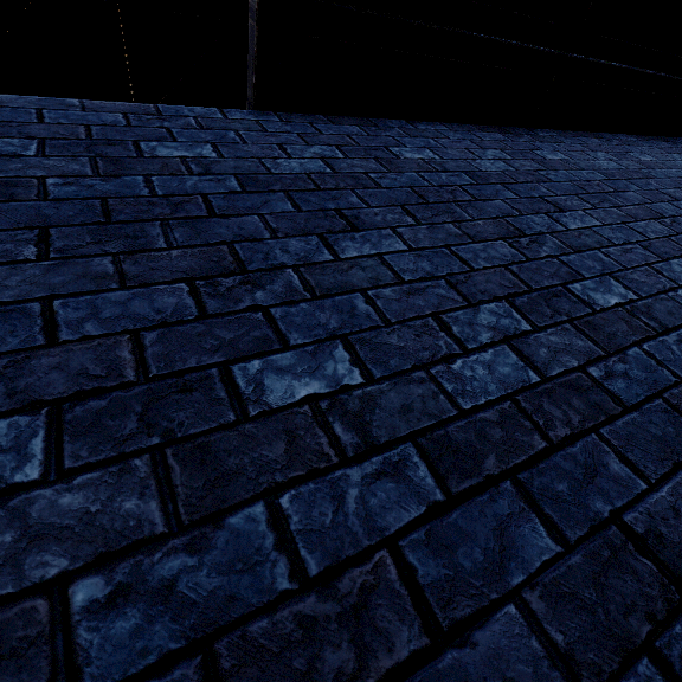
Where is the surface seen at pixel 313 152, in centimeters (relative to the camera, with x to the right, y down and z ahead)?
(-16, -110, 221)

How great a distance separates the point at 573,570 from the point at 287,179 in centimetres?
185

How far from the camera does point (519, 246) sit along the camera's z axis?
1.88 m

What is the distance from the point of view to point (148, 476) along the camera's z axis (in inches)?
30.5

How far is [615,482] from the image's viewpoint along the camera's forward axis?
39.7 inches

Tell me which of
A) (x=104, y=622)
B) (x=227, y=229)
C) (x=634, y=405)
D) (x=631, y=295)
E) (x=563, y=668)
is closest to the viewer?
(x=104, y=622)

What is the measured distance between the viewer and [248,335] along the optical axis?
110 centimetres

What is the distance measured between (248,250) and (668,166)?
4.60 m

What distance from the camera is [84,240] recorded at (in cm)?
125

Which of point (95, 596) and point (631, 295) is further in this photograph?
point (631, 295)

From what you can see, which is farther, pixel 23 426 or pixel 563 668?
pixel 23 426

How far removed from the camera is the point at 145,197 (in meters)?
1.51

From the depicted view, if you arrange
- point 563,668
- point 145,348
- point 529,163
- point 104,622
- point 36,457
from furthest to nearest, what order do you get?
point 529,163
point 145,348
point 36,457
point 563,668
point 104,622

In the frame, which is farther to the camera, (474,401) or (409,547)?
(474,401)

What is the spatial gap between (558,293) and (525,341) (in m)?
0.45

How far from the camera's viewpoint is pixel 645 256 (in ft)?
6.95

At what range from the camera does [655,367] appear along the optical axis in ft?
4.61

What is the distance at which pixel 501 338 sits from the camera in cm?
134

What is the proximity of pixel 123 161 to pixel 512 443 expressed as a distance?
190cm

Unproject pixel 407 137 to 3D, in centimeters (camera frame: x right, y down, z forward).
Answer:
(49, -148, 277)

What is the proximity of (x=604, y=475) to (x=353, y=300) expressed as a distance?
34.6 inches

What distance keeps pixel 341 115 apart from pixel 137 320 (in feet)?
8.43

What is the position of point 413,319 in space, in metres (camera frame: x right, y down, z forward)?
(0.25, -0.08, 1.32)
